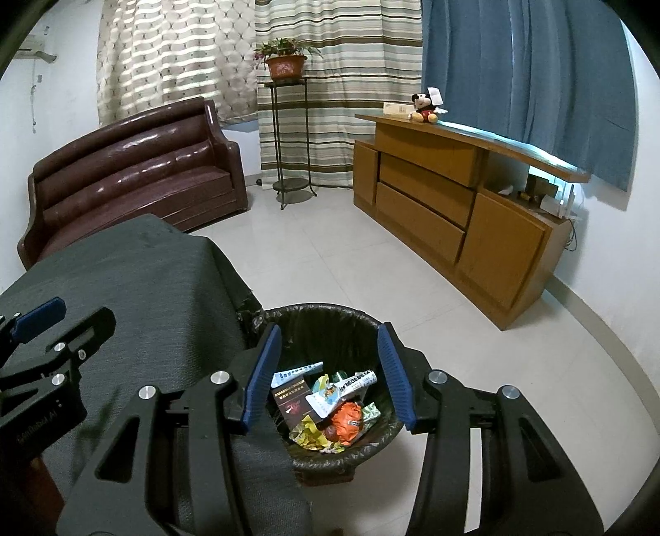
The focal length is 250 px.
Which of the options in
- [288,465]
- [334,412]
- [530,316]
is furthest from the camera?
[530,316]

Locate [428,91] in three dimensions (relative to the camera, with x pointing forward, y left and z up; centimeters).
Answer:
(100.1, -49.9, 89.1)

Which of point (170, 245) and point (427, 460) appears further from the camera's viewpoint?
point (170, 245)

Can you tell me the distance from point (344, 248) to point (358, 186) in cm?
50.7

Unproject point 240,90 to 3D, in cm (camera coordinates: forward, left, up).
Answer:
(163.2, 74.4, 145.6)

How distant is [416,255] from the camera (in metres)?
1.258

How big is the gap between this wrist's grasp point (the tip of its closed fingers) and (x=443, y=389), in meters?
0.071

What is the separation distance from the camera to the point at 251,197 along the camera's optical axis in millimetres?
1944

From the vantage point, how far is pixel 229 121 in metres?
1.774

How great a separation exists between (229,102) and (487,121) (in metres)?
1.904

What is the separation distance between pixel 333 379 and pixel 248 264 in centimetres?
100.8

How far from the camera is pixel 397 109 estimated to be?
1.126m

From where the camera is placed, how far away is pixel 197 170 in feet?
5.341

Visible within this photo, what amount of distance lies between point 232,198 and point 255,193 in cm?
42.1

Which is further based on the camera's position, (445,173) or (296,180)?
(296,180)

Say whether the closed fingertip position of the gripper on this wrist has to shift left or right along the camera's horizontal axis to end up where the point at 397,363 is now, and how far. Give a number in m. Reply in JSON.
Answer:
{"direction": "right", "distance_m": 0.023}

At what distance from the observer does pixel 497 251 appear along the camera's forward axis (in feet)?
2.493

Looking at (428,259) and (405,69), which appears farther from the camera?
(405,69)

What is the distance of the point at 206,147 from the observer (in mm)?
1662

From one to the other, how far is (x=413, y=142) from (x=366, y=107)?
839mm

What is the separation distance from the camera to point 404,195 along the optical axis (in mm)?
1195

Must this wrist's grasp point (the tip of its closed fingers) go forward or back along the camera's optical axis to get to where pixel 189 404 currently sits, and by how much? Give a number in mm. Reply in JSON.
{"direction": "back", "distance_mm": 70}

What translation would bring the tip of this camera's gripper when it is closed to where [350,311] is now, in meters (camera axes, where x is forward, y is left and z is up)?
(0.222, -0.027, -0.027)

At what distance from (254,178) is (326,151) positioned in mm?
734

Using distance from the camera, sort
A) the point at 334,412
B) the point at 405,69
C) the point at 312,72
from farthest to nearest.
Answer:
the point at 312,72 > the point at 405,69 > the point at 334,412

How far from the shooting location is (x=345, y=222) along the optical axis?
1.562 meters

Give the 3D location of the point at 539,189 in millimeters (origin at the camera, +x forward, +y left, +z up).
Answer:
(719, -828, 304)
